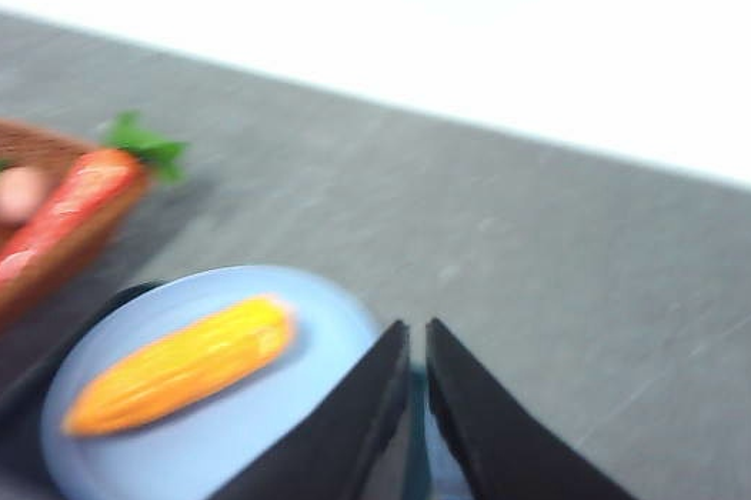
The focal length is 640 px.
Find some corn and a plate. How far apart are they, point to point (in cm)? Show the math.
Corn: pixel (182, 365), depth ≈ 39.2 cm
Plate: pixel (160, 452), depth ≈ 38.6 cm
Offset in the image plane ≈ 5.1 cm
Depth offset = 39.2 − 38.6 = 0.6 cm
Distance = √(offset in the image plane² + depth offset²) = √(5.1² + 0.6²) = 5.1 cm
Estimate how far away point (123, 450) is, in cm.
38.3
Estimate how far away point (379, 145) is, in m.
0.72
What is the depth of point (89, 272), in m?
0.51
